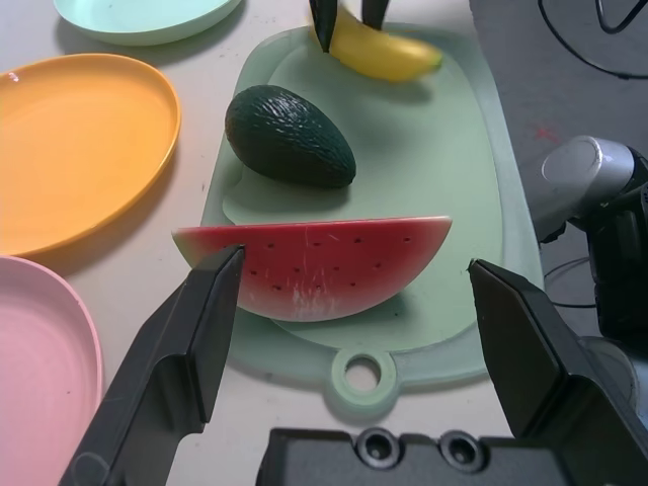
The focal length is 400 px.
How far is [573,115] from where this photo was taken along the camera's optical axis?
50.86 inches

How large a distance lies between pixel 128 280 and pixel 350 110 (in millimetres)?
185

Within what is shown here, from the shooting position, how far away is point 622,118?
49.52 inches

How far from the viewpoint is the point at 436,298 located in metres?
0.207

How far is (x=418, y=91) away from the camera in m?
0.291

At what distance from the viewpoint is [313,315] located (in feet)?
0.632

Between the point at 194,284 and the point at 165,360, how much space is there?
0.079 feet

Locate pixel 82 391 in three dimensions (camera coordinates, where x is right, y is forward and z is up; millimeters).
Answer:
(-120, 197, -73)

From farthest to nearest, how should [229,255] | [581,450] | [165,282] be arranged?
[165,282] > [229,255] > [581,450]

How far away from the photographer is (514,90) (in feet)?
4.525

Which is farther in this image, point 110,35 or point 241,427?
point 110,35

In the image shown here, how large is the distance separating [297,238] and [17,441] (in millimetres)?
167

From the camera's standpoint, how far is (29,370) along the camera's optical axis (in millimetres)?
207

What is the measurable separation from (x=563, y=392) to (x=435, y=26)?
0.345 m

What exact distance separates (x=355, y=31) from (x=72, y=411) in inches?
11.36

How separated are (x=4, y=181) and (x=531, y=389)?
34.1 cm

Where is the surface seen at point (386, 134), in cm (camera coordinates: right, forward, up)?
(4.2, 27.1, 7.5)

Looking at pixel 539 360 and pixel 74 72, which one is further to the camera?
pixel 74 72

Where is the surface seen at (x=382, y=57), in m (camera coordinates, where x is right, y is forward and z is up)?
(0.041, 0.281, 0.133)

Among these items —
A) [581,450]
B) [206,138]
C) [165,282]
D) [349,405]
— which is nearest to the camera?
[581,450]

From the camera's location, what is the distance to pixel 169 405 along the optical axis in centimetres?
8.1

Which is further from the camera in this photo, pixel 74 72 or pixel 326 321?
pixel 74 72

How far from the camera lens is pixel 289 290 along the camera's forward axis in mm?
182
